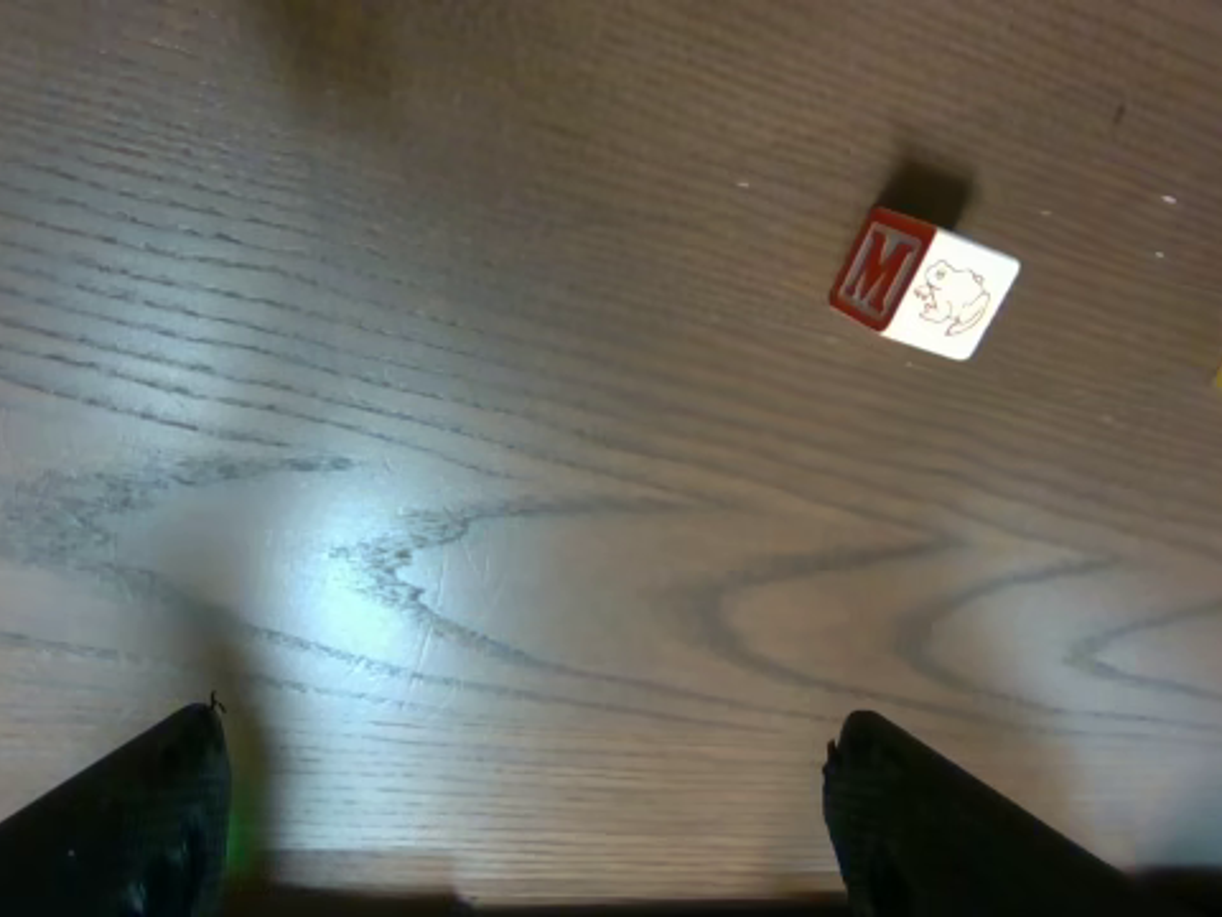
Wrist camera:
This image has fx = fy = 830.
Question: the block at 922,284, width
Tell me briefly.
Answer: Maybe 0.042 m.

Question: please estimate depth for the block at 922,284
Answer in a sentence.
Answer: The camera is 0.213 m from the block at 922,284.

